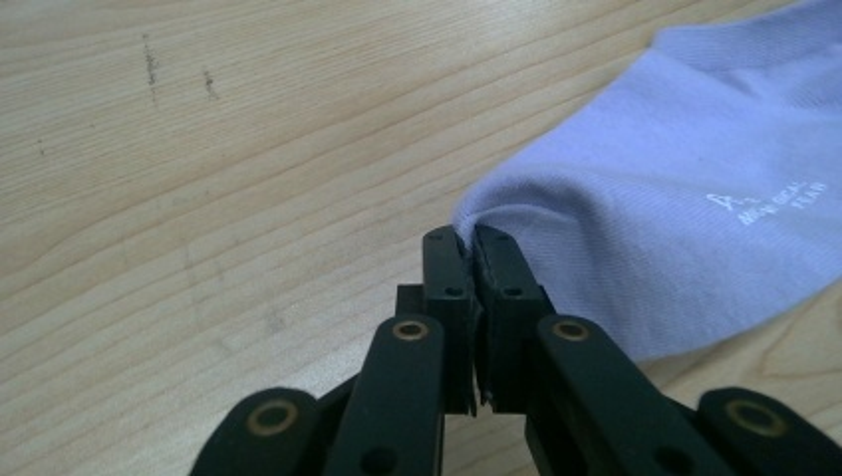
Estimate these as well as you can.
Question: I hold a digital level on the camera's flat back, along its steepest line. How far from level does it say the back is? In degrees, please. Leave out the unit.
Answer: 23

